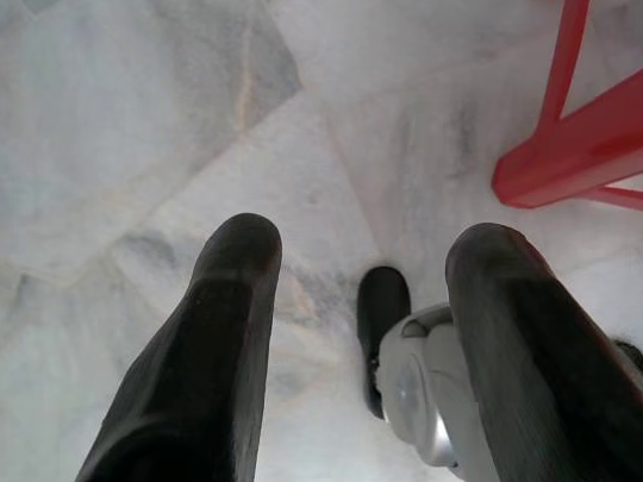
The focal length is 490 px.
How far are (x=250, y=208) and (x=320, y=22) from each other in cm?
28.1

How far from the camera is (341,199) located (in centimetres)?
66.2

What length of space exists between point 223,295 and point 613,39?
76.8 cm

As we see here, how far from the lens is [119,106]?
686mm

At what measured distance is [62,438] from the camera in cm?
69.1

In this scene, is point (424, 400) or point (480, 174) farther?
point (480, 174)

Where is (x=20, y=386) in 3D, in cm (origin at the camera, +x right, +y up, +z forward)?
(-43.0, -20.8, 69.5)

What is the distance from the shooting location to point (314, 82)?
66.7 cm

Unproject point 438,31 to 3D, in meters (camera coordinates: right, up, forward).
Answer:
(0.163, 0.292, 0.659)

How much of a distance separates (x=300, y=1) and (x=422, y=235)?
37.0cm

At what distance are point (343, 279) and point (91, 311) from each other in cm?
36.1

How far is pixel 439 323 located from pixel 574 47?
416mm

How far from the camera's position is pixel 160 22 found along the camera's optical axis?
0.683 metres

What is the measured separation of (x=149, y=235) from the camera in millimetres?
682

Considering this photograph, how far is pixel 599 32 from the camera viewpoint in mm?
648

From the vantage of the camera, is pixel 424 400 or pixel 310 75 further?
pixel 310 75

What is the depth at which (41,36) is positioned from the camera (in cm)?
69.8

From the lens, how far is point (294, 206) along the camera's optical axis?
0.666m

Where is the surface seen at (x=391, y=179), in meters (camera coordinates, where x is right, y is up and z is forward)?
(0.095, 0.085, 0.659)

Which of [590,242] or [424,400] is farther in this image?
[590,242]

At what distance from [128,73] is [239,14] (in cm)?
18.1
